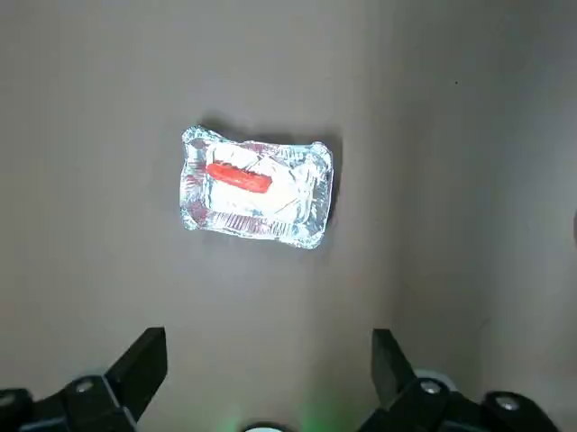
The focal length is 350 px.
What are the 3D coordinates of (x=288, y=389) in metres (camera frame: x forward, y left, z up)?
(0.650, 0.002, -0.315)

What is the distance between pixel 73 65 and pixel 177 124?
18.0cm

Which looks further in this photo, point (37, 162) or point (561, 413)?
point (561, 413)

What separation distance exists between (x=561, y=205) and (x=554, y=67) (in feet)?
0.661

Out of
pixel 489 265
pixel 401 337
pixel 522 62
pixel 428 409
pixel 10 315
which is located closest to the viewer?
pixel 428 409

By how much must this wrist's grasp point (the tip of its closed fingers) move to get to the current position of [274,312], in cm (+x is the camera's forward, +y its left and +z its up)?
(45.7, 1.9, -11.0)

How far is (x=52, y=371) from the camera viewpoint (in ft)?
2.247

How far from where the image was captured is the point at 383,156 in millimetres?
530

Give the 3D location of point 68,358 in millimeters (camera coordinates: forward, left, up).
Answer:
(674, 430, -269)

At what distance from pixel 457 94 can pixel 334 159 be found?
19.8cm

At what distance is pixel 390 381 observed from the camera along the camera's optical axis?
0.111 meters

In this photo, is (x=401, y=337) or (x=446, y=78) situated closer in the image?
(x=446, y=78)

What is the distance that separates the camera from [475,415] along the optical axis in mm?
92

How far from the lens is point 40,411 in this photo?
0.310 feet

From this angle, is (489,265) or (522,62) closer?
(522,62)

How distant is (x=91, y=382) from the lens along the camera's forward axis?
0.321ft

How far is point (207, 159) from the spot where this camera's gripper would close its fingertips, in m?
0.432

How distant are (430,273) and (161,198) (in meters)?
0.458

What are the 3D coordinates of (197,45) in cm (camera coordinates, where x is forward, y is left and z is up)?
(51.1, 13.5, 25.9)

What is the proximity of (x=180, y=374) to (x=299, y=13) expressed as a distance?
2.135 feet

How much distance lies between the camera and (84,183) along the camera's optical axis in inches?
22.81

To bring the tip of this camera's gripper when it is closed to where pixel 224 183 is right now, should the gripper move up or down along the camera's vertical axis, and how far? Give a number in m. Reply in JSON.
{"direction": "up", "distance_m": 0.111}

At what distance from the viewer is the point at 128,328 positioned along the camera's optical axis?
0.646 metres

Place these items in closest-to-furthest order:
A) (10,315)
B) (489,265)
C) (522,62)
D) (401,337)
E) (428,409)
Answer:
1. (428,409)
2. (522,62)
3. (489,265)
4. (401,337)
5. (10,315)

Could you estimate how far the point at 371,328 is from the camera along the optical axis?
0.604 meters

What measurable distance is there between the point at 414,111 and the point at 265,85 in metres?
0.222

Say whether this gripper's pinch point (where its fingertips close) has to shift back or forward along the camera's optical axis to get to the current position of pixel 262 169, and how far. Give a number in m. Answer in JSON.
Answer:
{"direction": "forward", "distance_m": 0.387}
